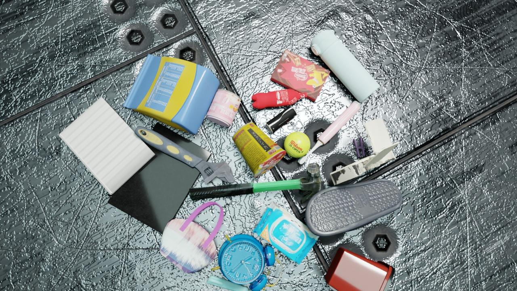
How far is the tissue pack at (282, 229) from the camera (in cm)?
89.5
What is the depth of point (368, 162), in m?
0.814
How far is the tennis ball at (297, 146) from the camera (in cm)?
92.5
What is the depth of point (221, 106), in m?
0.898
